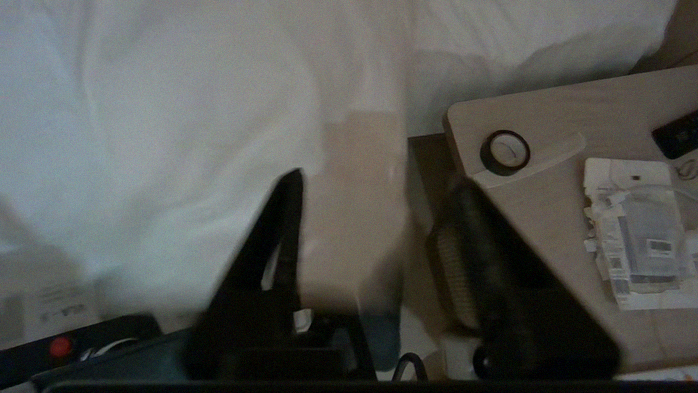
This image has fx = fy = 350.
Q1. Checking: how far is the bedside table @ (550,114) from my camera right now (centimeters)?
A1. 46.5

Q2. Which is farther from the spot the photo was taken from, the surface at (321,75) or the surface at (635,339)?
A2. surface at (635,339)

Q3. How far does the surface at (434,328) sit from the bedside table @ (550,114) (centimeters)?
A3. 59.2

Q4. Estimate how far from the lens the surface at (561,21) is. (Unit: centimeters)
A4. 43.2

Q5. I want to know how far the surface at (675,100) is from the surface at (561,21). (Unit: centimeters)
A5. 23.1

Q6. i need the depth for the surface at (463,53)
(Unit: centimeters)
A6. 42.9

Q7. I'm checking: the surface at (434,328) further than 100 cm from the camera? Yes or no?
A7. no

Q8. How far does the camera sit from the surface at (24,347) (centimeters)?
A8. 54.6

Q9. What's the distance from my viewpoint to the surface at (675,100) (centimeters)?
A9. 50.1

